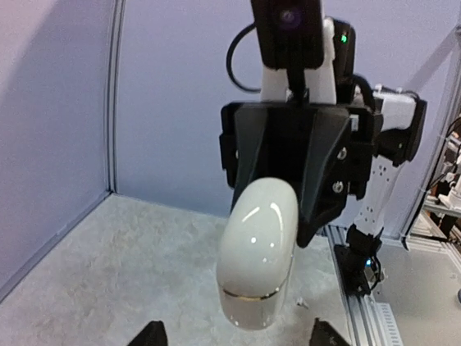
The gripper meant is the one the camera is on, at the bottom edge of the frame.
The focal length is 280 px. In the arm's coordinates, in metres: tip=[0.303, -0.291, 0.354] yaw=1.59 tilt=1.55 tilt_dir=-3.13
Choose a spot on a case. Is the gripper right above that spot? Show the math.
Case: pixel (258, 250)
Going straight down, the gripper lands at: (238, 337)
Gap right in the picture ≈ -0.002 m
Gap up in the picture ≈ -0.002 m
Picture right, in the arm's axes = (cos(yaw), sin(yaw)) = (cos(1.59), sin(1.59)) = (-0.019, 1.000)
Picture up, in the arm's axes = (-sin(yaw), cos(yaw)) = (-1.000, -0.019)
Move = gap right × picture right + gap up × picture up = -0.002 × (-0.019, 1.000) + (-0.002) × (-1.000, -0.019) = (0.002, -0.002) m
New position = tip + move = (0.303, -0.291) + (0.002, -0.002) = (0.305, -0.293) m
Length of the move = √(0.002² + (-0.002)²) = 0.003 m
Lined up (within 0.02 m)? 0.003 < 0.02, so yes
